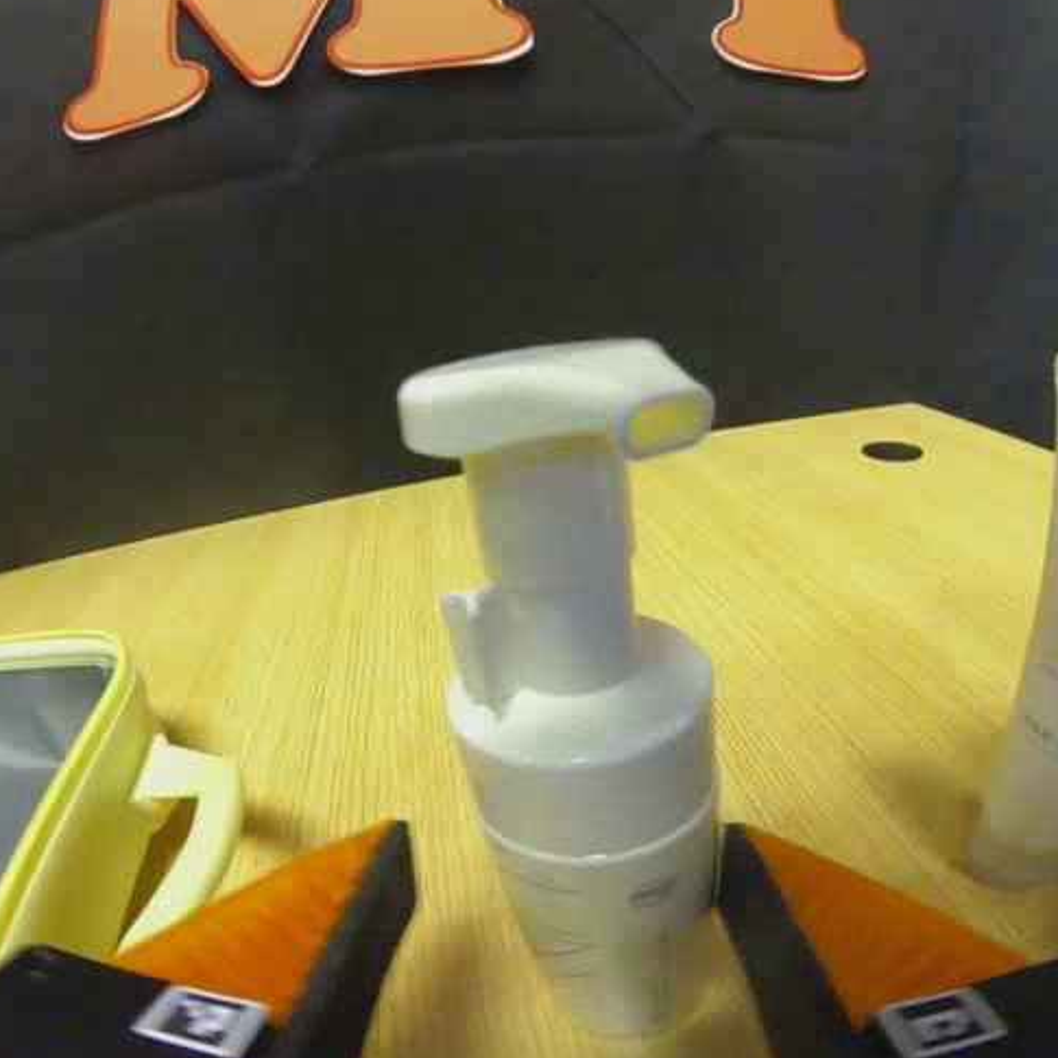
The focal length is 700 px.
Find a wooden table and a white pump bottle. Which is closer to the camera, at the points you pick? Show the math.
Wooden table: at (836, 629), depth ≈ 34.2 cm
White pump bottle: at (583, 714), depth ≈ 9.7 cm
Compare the depths: 9.7 < 34.2
Closer to the camera: white pump bottle
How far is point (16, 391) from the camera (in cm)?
48.3
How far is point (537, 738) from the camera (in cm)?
9.6
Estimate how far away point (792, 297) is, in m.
0.605
